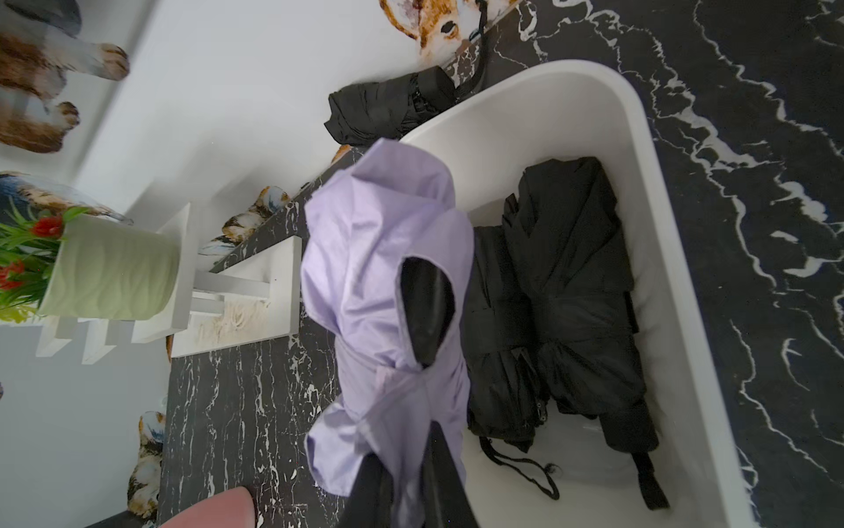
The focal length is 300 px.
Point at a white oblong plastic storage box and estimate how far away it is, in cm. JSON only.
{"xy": [567, 111], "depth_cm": 17.4}
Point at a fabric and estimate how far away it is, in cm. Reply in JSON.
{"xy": [382, 215], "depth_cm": 8.3}
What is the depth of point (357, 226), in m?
0.085
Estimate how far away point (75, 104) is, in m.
0.364
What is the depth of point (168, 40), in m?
0.329
